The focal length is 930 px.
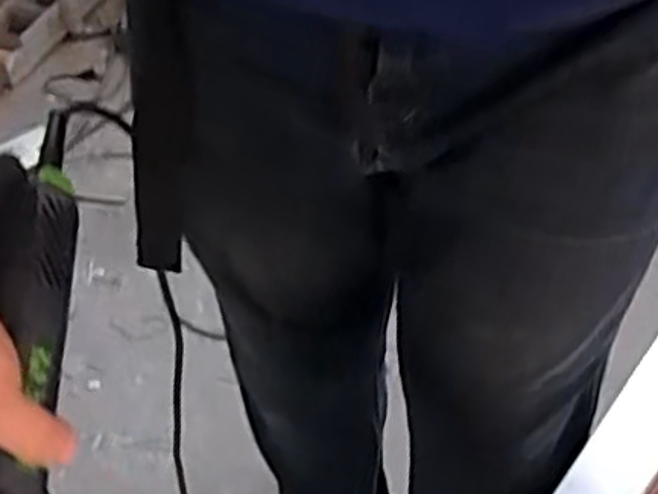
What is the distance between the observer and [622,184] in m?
0.55

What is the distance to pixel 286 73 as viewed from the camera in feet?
1.78

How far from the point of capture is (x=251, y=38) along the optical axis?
0.54 meters

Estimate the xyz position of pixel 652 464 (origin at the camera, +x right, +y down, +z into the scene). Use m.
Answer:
(0.241, 0.162, 0.691)

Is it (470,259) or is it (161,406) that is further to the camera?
(161,406)

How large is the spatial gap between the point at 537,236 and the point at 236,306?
278 millimetres

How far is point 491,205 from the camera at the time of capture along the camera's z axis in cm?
57.1

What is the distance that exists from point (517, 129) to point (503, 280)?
0.10 meters

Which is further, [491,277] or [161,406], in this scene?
[161,406]

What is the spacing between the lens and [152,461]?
1256 mm

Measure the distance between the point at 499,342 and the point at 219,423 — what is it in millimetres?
741

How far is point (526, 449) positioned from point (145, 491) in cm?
69.2

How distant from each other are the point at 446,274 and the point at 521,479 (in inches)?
7.04

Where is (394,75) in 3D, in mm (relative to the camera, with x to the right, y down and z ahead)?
(36, -95, 513)

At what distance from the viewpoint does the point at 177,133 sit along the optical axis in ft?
1.95

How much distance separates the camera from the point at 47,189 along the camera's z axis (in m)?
0.52

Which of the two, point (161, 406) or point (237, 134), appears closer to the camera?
point (237, 134)

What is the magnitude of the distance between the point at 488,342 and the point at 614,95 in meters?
0.19

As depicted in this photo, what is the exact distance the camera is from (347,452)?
2.935 ft

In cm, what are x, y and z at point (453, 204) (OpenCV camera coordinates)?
(7.8, -2.7, 58.0)

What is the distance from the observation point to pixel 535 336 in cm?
61.5
